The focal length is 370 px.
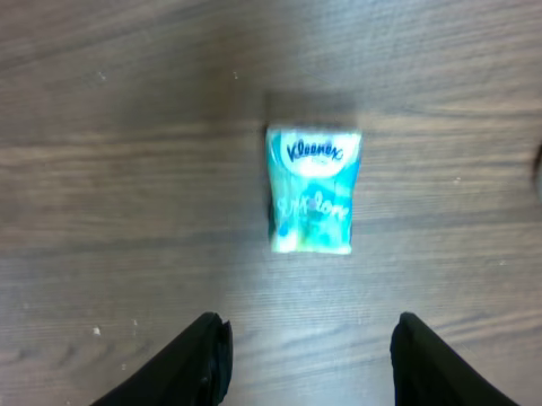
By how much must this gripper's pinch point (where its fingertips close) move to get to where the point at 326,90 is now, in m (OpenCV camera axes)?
(0.026, -0.098, 0.113)

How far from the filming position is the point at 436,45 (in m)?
0.194

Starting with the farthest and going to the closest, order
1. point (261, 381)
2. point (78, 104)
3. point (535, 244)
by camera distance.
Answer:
point (261, 381) → point (535, 244) → point (78, 104)

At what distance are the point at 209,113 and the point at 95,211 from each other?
0.102 meters

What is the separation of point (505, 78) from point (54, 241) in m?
0.302

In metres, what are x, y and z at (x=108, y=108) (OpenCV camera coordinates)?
(-0.093, -0.054, 0.218)

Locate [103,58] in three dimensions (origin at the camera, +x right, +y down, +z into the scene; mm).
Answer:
(-91, -79, 207)

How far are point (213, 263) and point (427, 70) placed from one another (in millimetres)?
184

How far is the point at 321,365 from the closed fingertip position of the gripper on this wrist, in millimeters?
232

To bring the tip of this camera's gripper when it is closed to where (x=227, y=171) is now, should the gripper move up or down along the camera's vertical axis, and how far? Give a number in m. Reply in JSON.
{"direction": "up", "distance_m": 0.053}

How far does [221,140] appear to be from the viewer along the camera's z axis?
0.732ft

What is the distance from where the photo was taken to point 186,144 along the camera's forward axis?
22.5cm

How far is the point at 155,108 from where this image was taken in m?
0.217

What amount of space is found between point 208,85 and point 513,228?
22.0 centimetres

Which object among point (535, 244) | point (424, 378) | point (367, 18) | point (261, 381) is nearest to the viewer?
point (424, 378)

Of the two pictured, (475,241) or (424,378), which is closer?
(424,378)

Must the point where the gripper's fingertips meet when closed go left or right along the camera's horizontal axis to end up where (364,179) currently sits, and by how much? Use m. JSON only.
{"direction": "right", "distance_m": 0.053}

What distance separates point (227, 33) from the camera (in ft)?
0.649

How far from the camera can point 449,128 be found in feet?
0.697

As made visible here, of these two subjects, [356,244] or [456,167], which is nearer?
[456,167]

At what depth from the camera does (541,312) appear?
0.269m

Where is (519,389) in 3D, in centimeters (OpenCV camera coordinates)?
(22.1, 16.6, 30.6)

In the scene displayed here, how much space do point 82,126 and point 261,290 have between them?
0.157 meters

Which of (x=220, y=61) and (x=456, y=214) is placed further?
(x=456, y=214)

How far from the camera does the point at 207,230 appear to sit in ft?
0.820

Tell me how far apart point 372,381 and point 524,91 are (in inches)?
9.85

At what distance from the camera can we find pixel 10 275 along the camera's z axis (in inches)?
10.71
